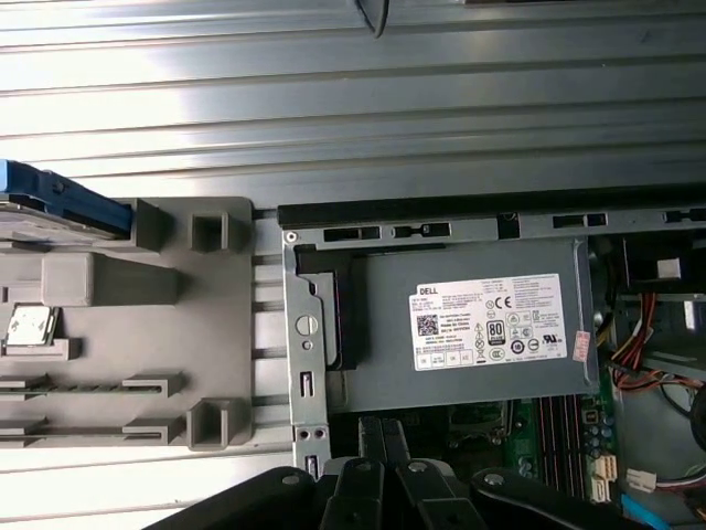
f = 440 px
Okay, the surface at x=481, y=465 versus the disk at x=50, y=204: which one's closer to the camera?
the disk at x=50, y=204

From this vantage point, how far off is the power supply at x=474, y=320? Roughly is fine.
about 0.22 metres

How far is the power supply at x=474, y=320 from the grey fixture tray at x=166, y=331? Roughly is fine.
about 0.26 metres

Of the surface at x=414, y=295 and the surface at x=440, y=139, which one is farther from the camera?
the surface at x=440, y=139

How far does the grey fixture tray at x=166, y=331 lie from the point of view of this shot? Roughly is fine.
about 0.36 metres

Who is nearer to the camera, the surface at x=523, y=352 or the surface at x=455, y=416?
the surface at x=523, y=352

how far is the disk at x=50, y=204 from the surface at x=591, y=89 in real life
Roughly is fine.
about 0.43 metres

